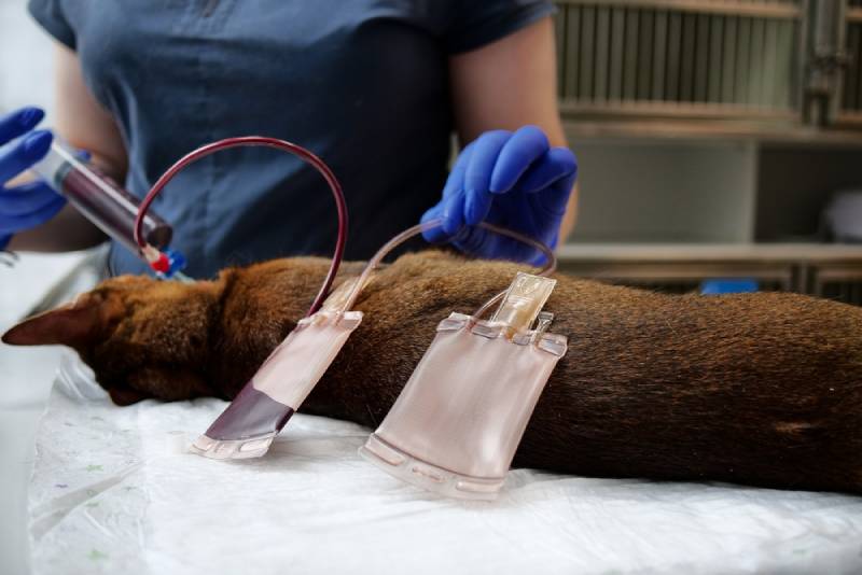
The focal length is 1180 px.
<question>Does the width of the blue nitrile glove at (505,194) exceed 70 mm?
(A) No
(B) Yes</question>
<answer>(B) Yes</answer>
<question>Ignore everything else; how wide is the blood-filled tube at (100,198)?
(A) 32 mm
(B) 19 mm
(C) 52 mm</question>
<answer>(A) 32 mm</answer>
